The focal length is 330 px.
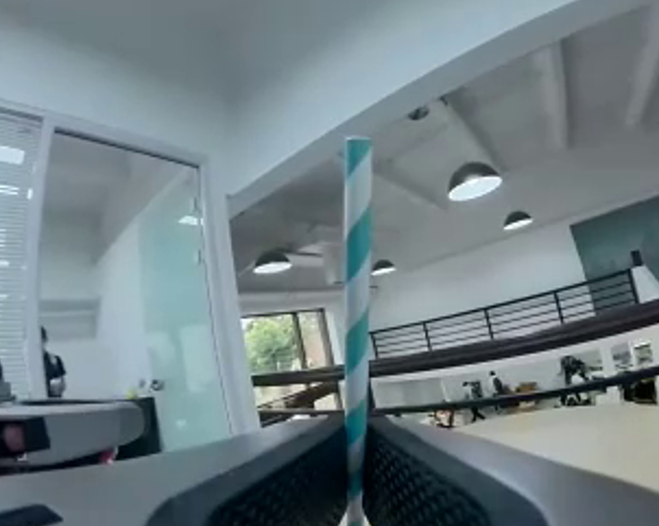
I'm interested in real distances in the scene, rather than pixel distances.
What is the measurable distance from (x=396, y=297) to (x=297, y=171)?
6143 mm

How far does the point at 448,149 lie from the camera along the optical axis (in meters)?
4.81

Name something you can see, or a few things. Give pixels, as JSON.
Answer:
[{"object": "straw", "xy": [356, 337]}]

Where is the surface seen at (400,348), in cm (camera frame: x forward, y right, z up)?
(769.8, 168.6, -206.8)

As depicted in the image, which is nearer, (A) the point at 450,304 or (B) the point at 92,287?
(B) the point at 92,287

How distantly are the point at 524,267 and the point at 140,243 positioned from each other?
262.26 inches

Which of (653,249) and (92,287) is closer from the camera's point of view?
(92,287)

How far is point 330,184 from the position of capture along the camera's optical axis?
4968 mm

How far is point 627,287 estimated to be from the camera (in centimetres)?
494.8

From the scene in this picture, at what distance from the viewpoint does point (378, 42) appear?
149.2cm

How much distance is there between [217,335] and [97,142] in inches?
49.46

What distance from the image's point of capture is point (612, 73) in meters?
3.32

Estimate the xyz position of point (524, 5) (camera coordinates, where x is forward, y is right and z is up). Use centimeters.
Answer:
(100.7, 80.0, 108.1)

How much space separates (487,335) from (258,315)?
478.0 centimetres

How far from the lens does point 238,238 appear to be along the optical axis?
17.435 feet

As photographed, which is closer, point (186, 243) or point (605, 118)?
point (186, 243)

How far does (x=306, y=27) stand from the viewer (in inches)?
73.46

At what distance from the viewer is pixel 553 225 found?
18.735 feet
